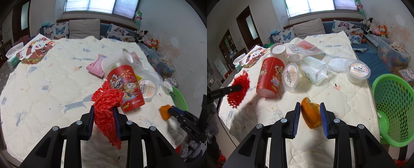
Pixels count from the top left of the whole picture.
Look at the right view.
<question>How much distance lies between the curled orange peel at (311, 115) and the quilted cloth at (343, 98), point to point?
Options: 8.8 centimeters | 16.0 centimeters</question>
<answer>8.8 centimeters</answer>
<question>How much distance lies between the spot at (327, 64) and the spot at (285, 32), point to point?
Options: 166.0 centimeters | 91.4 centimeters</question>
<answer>166.0 centimeters</answer>
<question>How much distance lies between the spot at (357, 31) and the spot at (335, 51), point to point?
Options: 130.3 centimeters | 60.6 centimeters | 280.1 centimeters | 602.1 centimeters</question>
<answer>130.3 centimeters</answer>
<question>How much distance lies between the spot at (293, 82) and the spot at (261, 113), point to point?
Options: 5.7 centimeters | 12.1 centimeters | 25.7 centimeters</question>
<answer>12.1 centimeters</answer>
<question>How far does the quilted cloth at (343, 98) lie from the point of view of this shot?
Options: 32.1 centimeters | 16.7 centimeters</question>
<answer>16.7 centimeters</answer>
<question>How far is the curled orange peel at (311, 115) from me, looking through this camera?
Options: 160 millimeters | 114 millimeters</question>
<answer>114 millimeters</answer>
